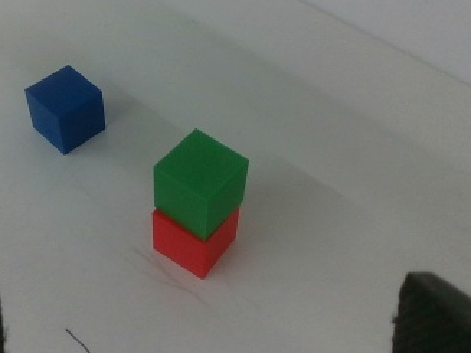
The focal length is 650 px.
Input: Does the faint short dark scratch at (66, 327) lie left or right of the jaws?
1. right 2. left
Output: 2
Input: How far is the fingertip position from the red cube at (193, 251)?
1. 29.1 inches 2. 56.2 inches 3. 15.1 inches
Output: 3
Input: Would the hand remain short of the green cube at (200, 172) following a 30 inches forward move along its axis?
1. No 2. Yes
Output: 1
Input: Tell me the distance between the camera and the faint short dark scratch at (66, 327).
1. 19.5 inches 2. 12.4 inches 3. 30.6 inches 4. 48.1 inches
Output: 1
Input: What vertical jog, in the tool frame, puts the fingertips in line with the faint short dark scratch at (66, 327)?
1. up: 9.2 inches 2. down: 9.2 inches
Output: 2
